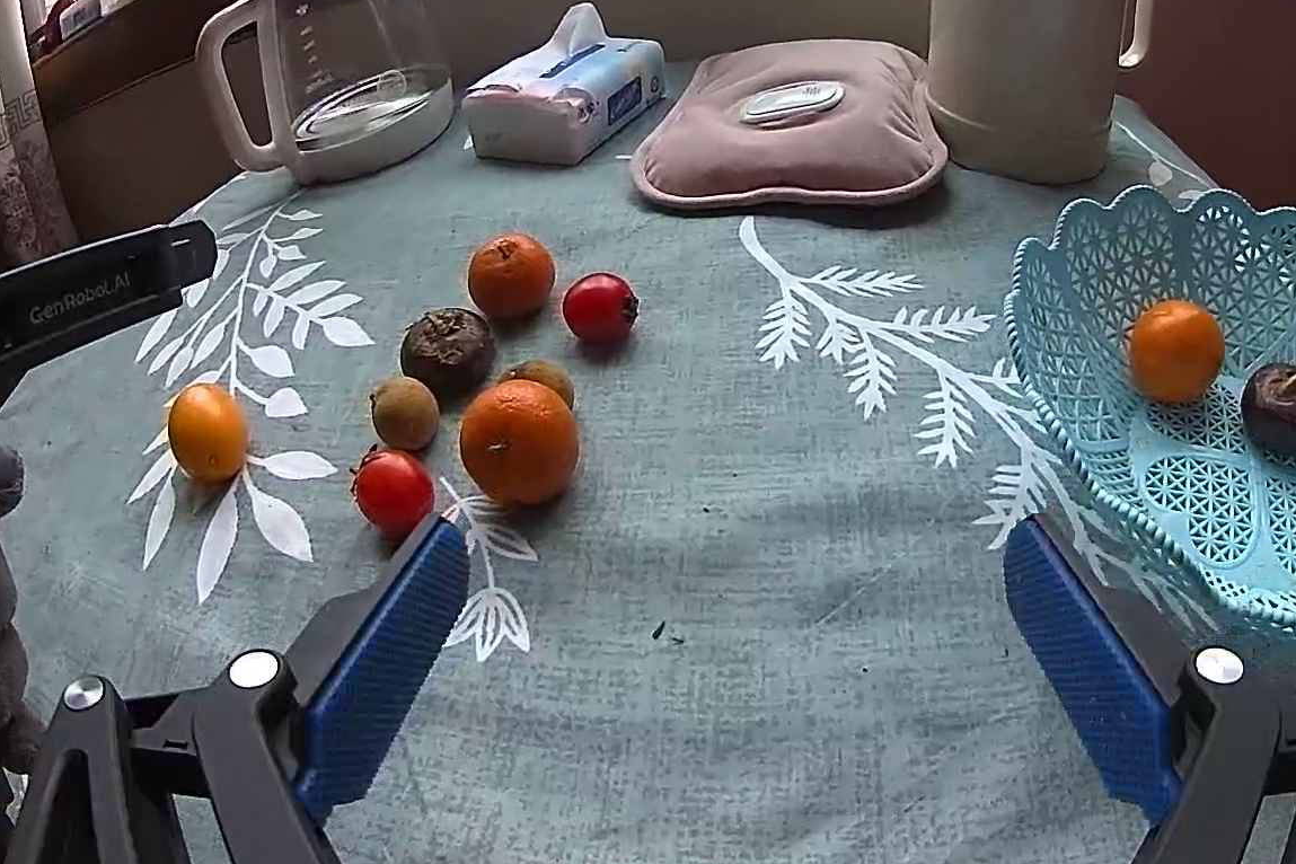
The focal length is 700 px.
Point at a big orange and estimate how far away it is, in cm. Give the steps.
Location: (521, 440)
Edges: (518, 379), (518, 504)
Size in pixels = 504 - 379 = 125 px
Real size ≈ 3.9 cm
Distance = focal length · real size / size in pixels = 700 · 3.9 / 125 = 21.8 cm
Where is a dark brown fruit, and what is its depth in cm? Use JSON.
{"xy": [446, 349], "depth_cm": 25.8}
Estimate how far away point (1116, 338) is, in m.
0.238
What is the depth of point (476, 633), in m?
0.181
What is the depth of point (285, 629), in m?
0.176
